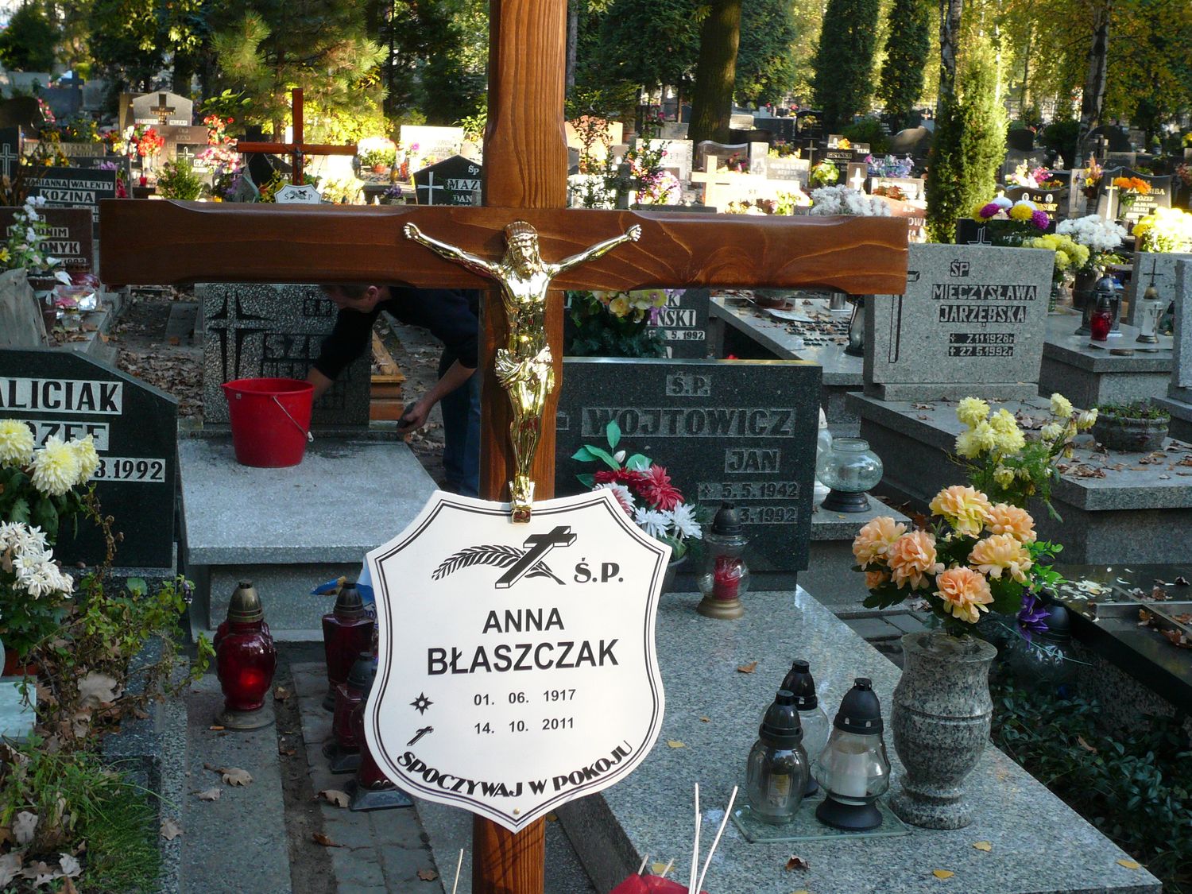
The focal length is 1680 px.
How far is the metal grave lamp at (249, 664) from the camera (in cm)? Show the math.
Opposite edges: (243, 582), (247, 729)
Actual size ≈ 35.6 cm
Size in pixels = sqrt((247 - 243)^2 + (729 - 582)^2) = 147 px
Distance from the camera = focal length * actual size / size in pixels = 1680 * 35.6 / 147 = 406.9 cm
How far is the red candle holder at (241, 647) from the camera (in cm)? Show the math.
Opposite edges: (243, 582), (248, 729)
Actual size ≈ 35.6 cm
Size in pixels = sqrt((248 - 243)^2 + (729 - 582)^2) = 147 px
Distance from the camera = focal length * actual size / size in pixels = 1680 * 35.6 / 147 = 406.9 cm
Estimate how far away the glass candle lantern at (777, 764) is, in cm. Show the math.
Opposite edges: (781, 690), (775, 823)
Actual size ≈ 21.8 cm
Size in pixels = sqrt((781 - 775)^2 + (823 - 690)^2) = 133 px
Distance from the camera = focal length * actual size / size in pixels = 1680 * 21.8 / 133 = 275.4 cm
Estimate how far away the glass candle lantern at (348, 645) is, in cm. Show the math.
Opposite edges: (350, 582), (327, 708)
Actual size ≈ 32.3 cm
Size in pixels = sqrt((350 - 327)^2 + (708 - 582)^2) = 128 px
Distance from the camera = focal length * actual size / size in pixels = 1680 * 32.3 / 128 = 423.9 cm
